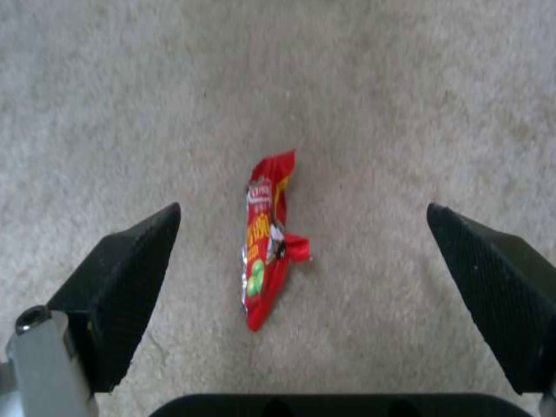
From the camera, how far is the surface at column 90, row 91?
1. 438 millimeters 2. 950 millimeters 3. 2057 millimeters 4. 202 millimeters
4
Need depth of the surface at column 219, row 334 from the camera.
1. 323 millimeters 2. 152 millimeters
2
What's the distance from my viewpoint to the surface at column 232, row 116?
1. 192 millimeters 2. 754 millimeters 3. 381 millimeters
1
How much distance separates the camera from the surface at column 255, row 250?
1. 73 millimeters 2. 35 millimeters 3. 16 millimeters 4. 153 millimeters
4
How far is the surface at column 301, row 131 away from the surface at column 255, row 250?
1. 149 millimeters 2. 71 millimeters
2
